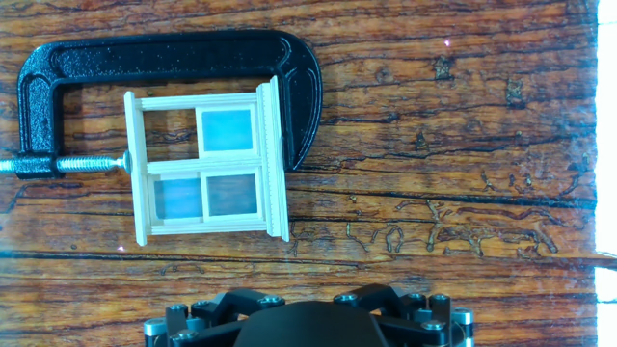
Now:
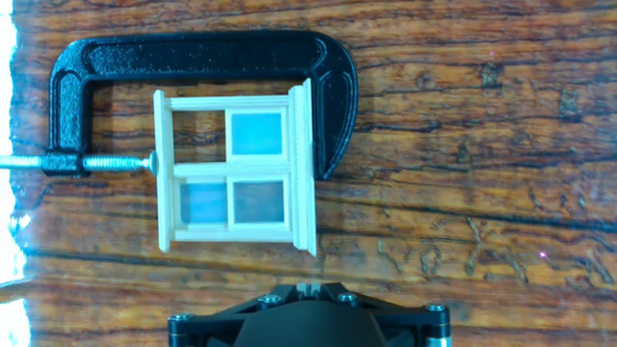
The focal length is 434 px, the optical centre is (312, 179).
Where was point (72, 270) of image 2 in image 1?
[51, 269]
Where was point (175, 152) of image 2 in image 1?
[148, 151]
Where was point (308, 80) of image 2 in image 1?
[274, 77]
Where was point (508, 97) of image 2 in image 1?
[460, 88]
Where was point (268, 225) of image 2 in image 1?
[242, 216]
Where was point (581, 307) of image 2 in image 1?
[530, 275]
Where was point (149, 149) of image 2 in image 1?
[122, 149]
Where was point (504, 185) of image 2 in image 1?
[459, 168]
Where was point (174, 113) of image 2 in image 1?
[144, 113]
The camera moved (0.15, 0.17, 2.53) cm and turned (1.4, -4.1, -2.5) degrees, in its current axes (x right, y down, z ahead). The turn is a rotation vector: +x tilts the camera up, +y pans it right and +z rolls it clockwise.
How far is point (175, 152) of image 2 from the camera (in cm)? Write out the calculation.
Match in image 1: (148, 151)
Lens distortion: small
Without the rotation = (148, 151) rotated by (-1.4, 4.1, 2.5) degrees = (184, 156)
Shift in x = 184 - 175 = 9 px, too small to triangulate
Depth by eye ~ 43.2 cm
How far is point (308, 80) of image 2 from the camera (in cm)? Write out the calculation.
Match in image 1: (274, 77)
Lens distortion: small
Without the rotation = (274, 77) rotated by (-1.4, 4.1, 2.5) degrees = (309, 88)
Shift in y = 88 - 80 = 8 px, too small to triangulate
Depth by eye ~ 40.0 cm
